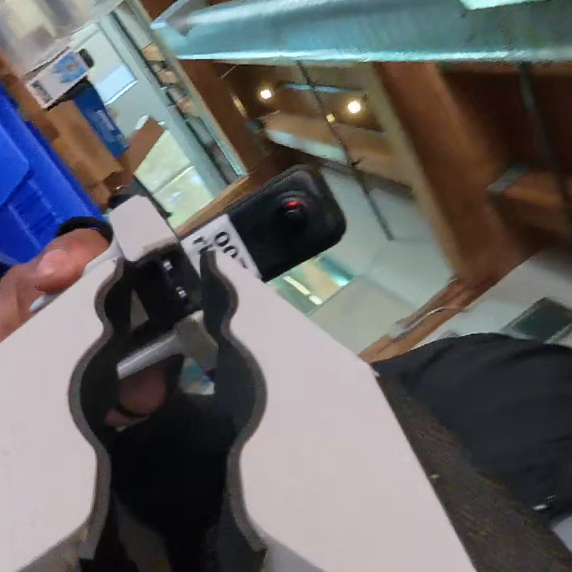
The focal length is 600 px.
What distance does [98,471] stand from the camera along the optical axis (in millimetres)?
74

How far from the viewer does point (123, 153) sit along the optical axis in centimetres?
179.7

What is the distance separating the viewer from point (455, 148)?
4541 mm

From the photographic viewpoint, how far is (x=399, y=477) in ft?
0.265
